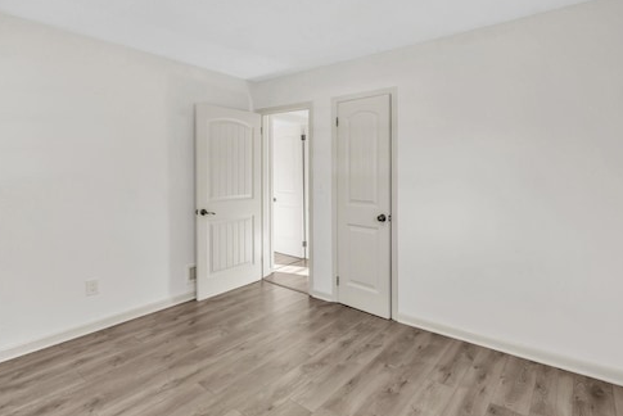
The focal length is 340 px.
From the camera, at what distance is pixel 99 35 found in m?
2.90

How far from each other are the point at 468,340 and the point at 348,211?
59.8 inches

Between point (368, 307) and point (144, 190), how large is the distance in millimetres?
2358

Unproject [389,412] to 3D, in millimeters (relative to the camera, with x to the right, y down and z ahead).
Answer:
(444, 1123, 1864)

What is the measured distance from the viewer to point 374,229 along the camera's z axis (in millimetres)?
3117

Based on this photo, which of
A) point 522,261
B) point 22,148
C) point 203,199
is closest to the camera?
point 522,261

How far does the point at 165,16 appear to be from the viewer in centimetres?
246

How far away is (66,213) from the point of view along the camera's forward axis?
291cm

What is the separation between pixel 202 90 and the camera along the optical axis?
3705 mm

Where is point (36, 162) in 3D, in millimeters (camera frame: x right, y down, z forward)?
(-2000, -346, 2760)

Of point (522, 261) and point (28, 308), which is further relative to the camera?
point (28, 308)

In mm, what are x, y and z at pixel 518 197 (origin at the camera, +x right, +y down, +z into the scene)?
(1474, -78, 2240)

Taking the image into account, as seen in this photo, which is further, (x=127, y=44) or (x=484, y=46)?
(x=127, y=44)

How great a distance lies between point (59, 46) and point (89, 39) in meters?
0.23

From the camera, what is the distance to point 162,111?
3417mm

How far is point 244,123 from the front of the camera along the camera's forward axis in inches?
155

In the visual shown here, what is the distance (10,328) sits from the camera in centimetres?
271

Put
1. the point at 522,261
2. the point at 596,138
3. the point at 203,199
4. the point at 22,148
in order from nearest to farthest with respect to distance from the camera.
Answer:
the point at 596,138
the point at 522,261
the point at 22,148
the point at 203,199

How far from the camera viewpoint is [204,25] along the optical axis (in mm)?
2576

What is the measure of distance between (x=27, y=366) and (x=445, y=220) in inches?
124

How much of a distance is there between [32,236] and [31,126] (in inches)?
31.9

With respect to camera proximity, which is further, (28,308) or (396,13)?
(28,308)

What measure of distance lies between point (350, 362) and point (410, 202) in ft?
4.40
